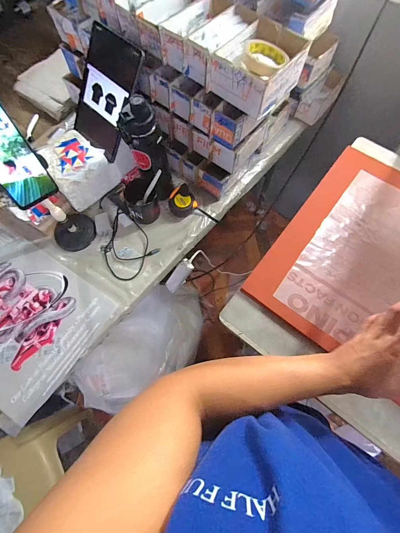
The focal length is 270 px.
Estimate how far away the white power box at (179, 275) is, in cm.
82.7
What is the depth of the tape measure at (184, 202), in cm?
73.9
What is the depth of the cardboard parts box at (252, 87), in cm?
55.7
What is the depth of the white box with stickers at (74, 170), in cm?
74.0
